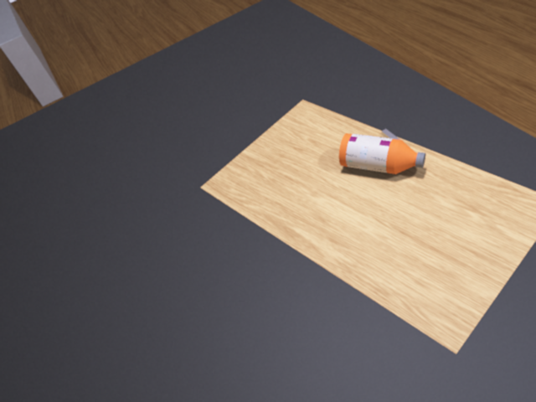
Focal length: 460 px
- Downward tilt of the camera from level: 47 deg
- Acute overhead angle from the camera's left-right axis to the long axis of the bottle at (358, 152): 24 deg
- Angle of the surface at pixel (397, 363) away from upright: 90 deg
